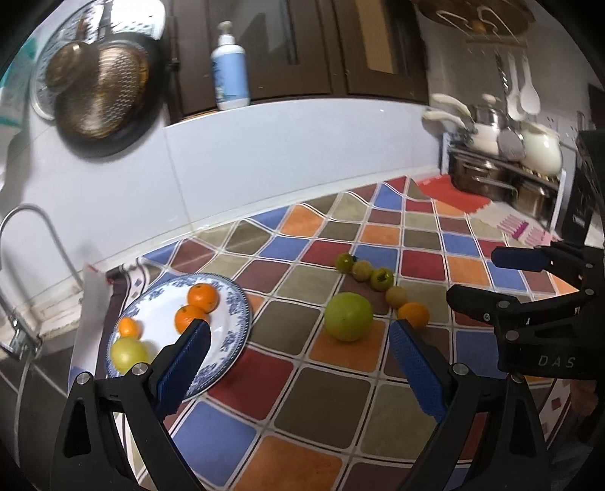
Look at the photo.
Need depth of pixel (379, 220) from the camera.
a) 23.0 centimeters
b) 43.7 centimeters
b
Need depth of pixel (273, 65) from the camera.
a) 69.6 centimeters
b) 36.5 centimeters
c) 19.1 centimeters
b
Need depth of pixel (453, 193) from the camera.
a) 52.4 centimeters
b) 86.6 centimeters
a
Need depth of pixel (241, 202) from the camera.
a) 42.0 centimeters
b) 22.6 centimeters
a
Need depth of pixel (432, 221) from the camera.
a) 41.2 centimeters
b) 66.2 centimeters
a
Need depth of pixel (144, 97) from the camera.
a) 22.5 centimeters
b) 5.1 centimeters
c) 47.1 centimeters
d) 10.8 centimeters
a
